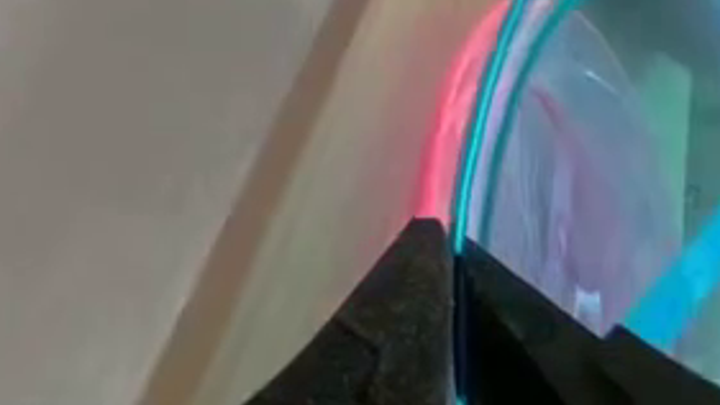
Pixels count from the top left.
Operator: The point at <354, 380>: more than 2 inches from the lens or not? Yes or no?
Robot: Yes
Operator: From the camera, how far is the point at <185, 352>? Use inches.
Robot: 4.9 inches
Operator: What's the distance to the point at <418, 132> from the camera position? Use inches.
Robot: 6.7 inches
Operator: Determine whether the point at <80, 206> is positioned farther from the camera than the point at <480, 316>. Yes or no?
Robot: Yes
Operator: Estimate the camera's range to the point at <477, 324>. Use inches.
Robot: 3.5 inches
